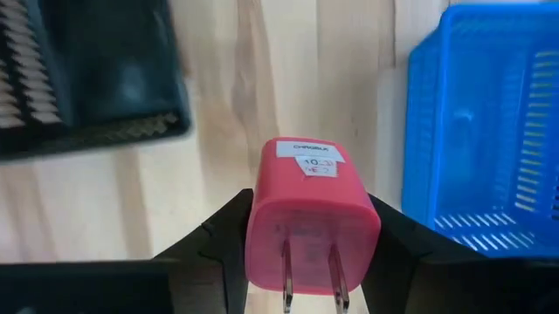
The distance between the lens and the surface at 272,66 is 8.1 in.
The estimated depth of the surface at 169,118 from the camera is 7.9 in.
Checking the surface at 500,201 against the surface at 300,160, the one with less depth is the surface at 300,160.
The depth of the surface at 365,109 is 8.4 in.
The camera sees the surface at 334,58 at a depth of 8.1 in.
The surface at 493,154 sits 8.8 in from the camera.
